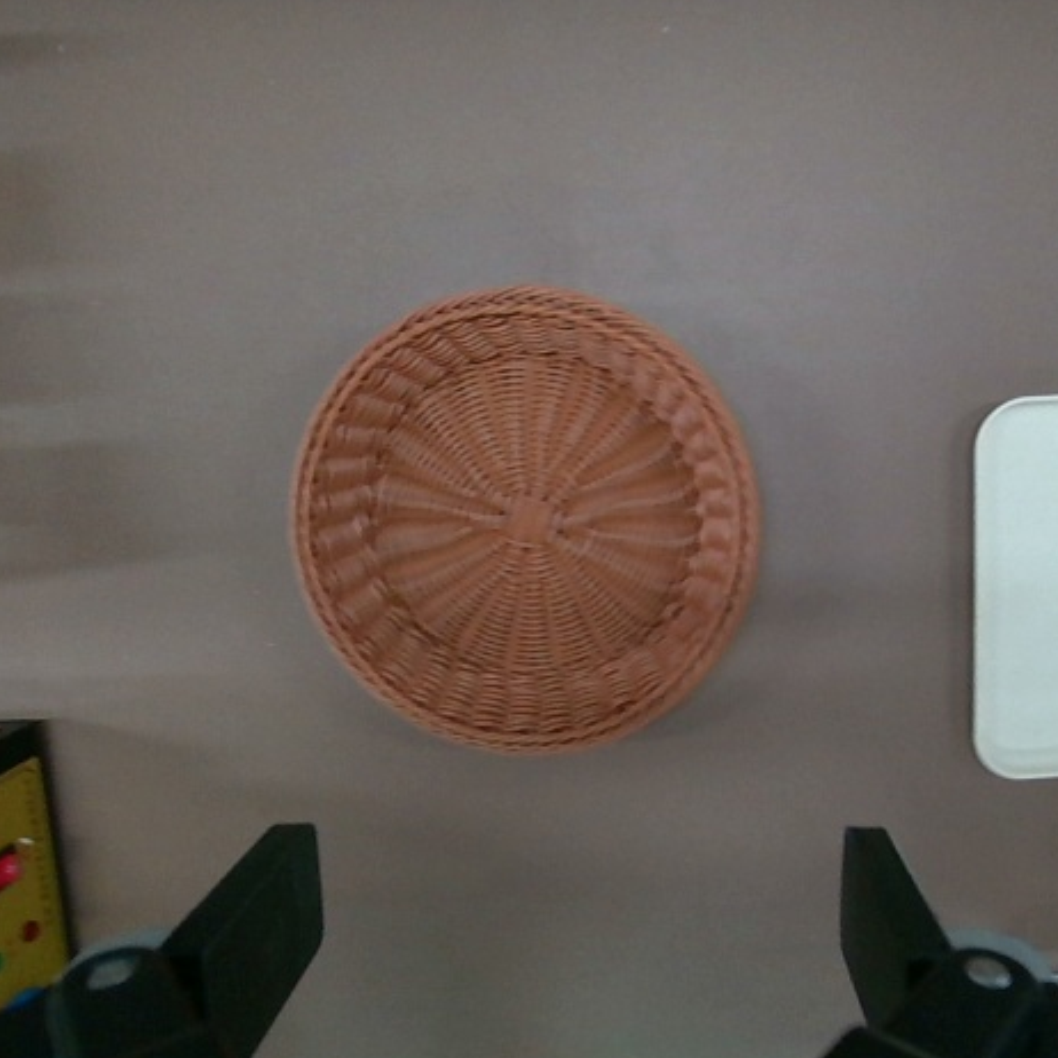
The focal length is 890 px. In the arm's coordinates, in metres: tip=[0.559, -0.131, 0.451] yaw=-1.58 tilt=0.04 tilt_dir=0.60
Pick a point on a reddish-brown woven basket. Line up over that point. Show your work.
Reddish-brown woven basket: pixel (527, 507)
Spot straight below the gripper: (648, 546)
Error right in the picture ≈ -0.080 m
Error up in the picture ≈ 0.027 m
Picture right, in the arm's axes = (cos(yaw), sin(yaw)) = (cos(-1.58), sin(-1.58)) = (-0.009, -1.000)
Picture up, in the arm's axes = (-sin(yaw), cos(yaw)) = (1.000, -0.009)
Move = error right × picture right + error up × picture up = -0.080 × (-0.009, -1.000) + 0.027 × (1.000, -0.009) = (0.028, 0.080) m
Goal = tip + move = (0.559, -0.131) + (0.028, 0.080) = (0.587, -0.051) m
Length of the move = √(0.028² + 0.080²) = 0.085 m
Lined up already (within 0.02 m)? 0.085 ≥ 0.02, so no
